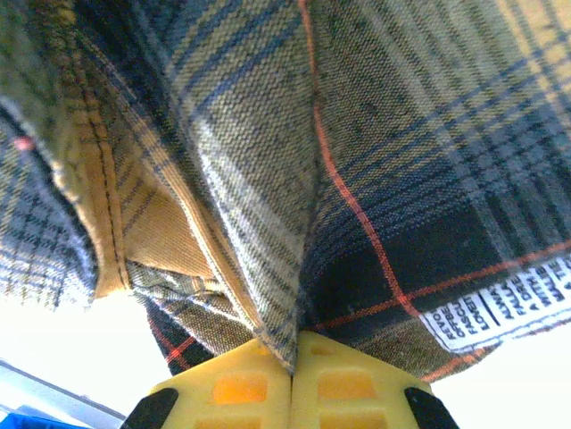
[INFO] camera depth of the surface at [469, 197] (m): 0.08
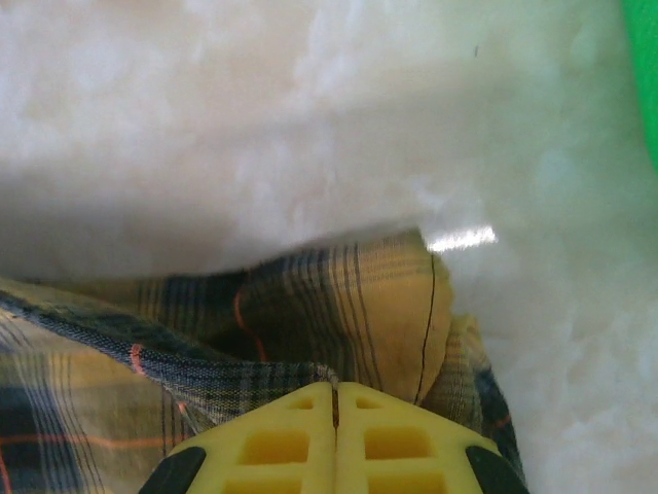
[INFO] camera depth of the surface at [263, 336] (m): 0.16
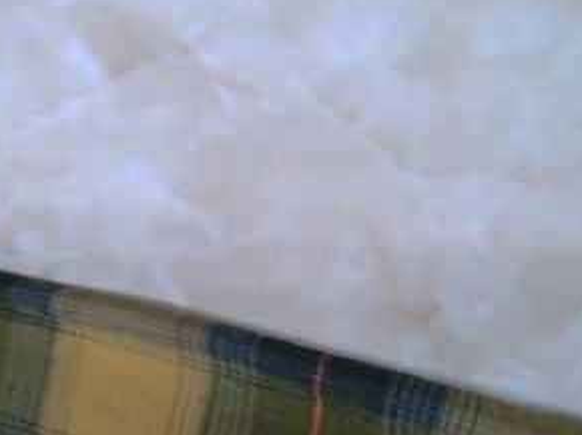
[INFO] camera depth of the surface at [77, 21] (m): 0.30
